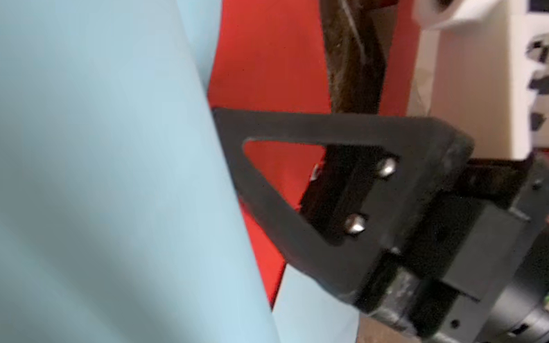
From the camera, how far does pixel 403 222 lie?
0.584 ft

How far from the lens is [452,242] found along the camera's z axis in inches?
6.64

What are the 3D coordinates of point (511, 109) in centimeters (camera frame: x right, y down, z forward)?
(7.5, -1.7, 19.6)

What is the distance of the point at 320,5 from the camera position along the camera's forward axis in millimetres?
330

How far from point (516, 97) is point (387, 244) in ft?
0.210

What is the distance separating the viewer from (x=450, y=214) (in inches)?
6.88

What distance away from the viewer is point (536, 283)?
189 mm

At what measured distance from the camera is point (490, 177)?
0.605 ft

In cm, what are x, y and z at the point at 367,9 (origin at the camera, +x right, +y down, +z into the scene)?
(6.4, -11.5, 43.0)

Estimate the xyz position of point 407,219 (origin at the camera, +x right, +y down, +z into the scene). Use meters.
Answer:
(0.042, 0.017, 0.178)

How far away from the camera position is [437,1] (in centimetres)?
19.7

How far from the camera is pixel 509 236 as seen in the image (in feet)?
0.559

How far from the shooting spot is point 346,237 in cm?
17.8
